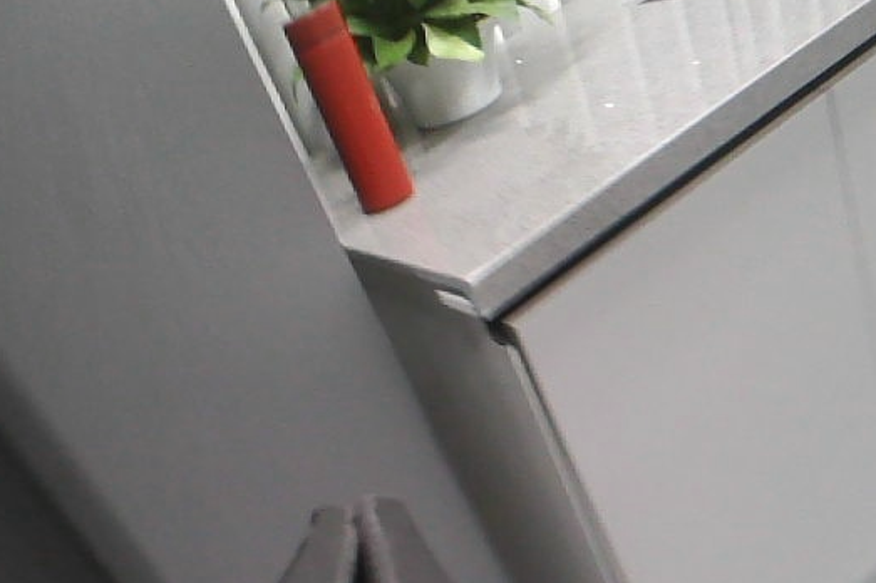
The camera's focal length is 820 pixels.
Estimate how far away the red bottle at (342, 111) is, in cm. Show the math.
Physical span: about 6.4 cm
Opposite edges: (323, 120), (375, 97)
Span in pixels = sqrt((375 - 323)^2 + (120 - 97)^2) = 57 px
Depth = focal length * physical span / span in pixels = 820 * 6.4 / 57 = 92.1 cm
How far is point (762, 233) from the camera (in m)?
0.908
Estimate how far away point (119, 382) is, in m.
0.550
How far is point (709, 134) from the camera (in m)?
0.816
